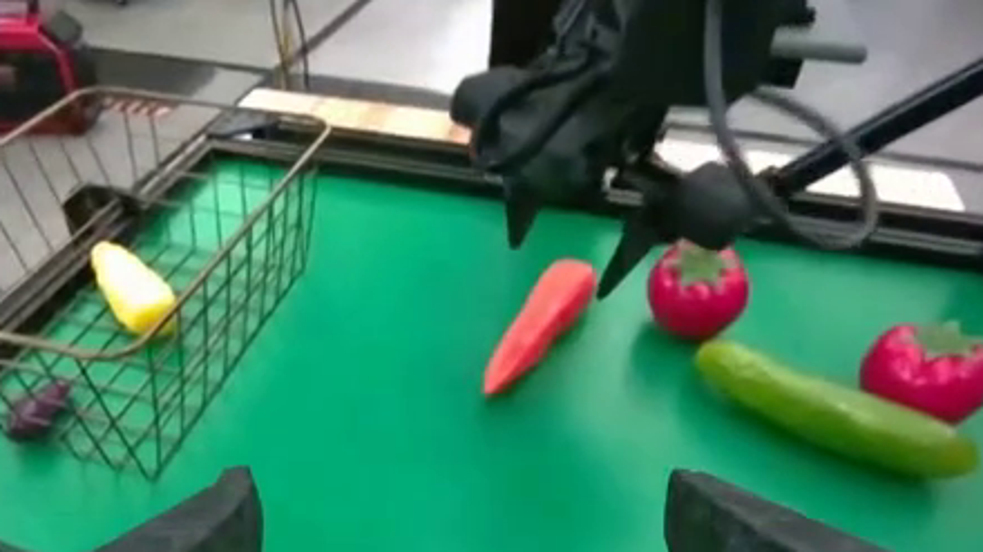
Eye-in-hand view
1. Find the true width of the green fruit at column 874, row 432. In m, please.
0.038 m
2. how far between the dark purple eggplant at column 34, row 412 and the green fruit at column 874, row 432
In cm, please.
51.3 cm
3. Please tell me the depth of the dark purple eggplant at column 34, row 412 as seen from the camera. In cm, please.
46.4 cm
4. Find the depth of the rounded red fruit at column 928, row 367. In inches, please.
16.7 in
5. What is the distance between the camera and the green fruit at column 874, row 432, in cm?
41.6 cm
